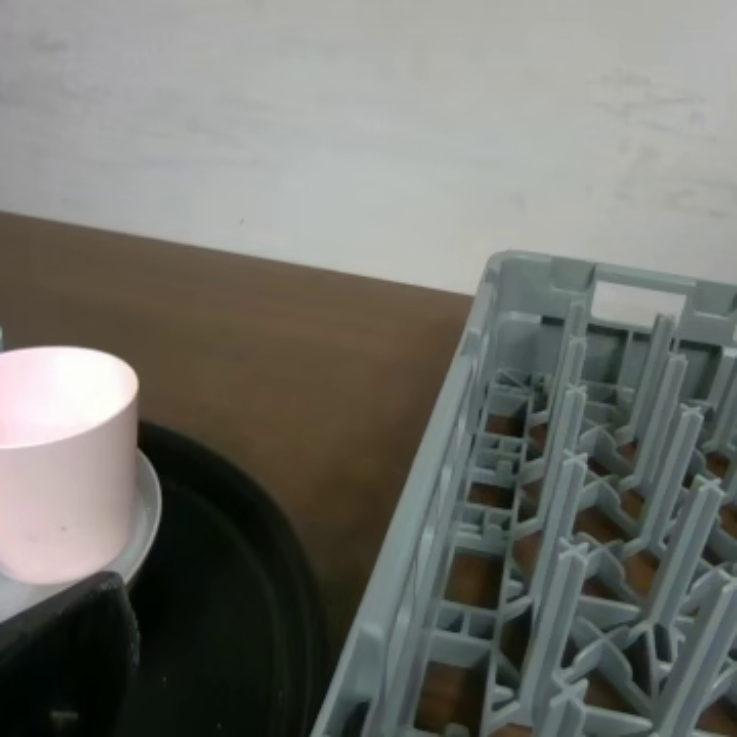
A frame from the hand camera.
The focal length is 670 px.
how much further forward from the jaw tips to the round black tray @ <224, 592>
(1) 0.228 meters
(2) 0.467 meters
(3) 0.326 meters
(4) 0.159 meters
4
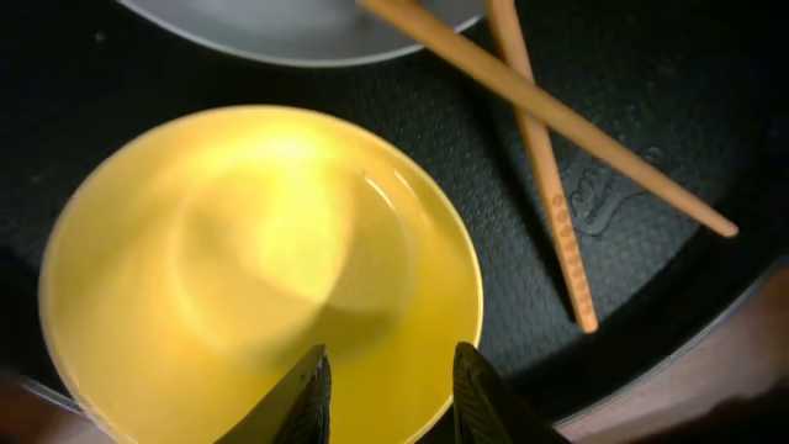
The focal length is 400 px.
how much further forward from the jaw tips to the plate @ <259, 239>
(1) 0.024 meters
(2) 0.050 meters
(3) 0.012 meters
2
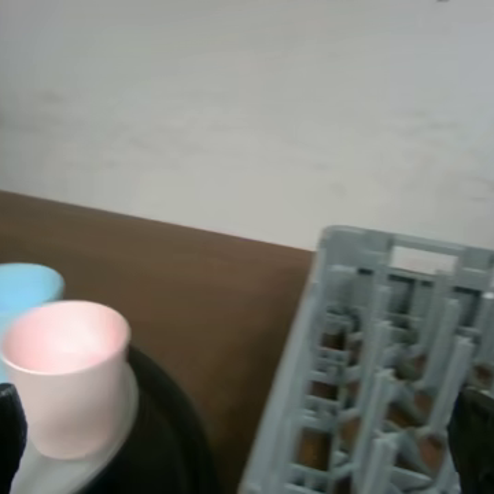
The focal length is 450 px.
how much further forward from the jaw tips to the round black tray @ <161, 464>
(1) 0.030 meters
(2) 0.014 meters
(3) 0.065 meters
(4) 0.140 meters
4
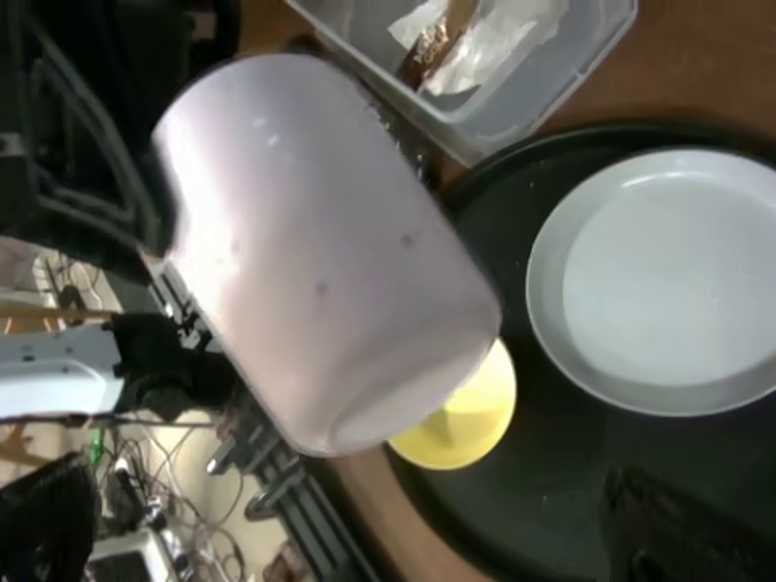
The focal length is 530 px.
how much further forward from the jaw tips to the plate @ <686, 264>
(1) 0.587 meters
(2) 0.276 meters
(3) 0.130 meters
2
